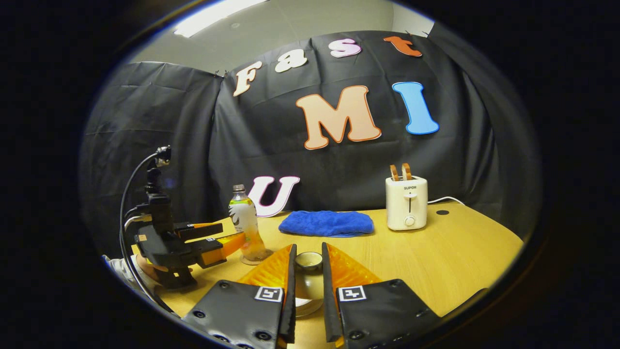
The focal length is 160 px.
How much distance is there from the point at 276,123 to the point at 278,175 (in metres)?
0.348

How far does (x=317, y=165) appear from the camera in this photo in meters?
0.791

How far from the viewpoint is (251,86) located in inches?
36.65

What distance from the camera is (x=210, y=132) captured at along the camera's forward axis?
3.472ft

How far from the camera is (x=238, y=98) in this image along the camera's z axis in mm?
980

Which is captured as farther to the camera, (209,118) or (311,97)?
(209,118)

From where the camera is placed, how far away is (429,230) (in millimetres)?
352

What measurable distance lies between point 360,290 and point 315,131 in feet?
2.566

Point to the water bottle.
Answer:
[244, 220]

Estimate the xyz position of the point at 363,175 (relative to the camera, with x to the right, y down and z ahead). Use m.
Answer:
(0.246, -0.019, 0.707)

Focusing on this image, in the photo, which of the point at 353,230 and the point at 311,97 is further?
the point at 311,97

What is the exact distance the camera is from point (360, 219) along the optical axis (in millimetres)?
479

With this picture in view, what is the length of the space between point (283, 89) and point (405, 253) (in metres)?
1.074

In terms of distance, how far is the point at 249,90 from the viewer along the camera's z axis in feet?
3.070

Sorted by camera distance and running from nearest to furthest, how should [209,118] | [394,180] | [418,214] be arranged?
[418,214] < [394,180] < [209,118]

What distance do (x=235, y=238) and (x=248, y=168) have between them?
0.775 meters

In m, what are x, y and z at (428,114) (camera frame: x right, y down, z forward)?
(0.542, -0.335, 0.504)

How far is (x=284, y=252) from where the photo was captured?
128mm
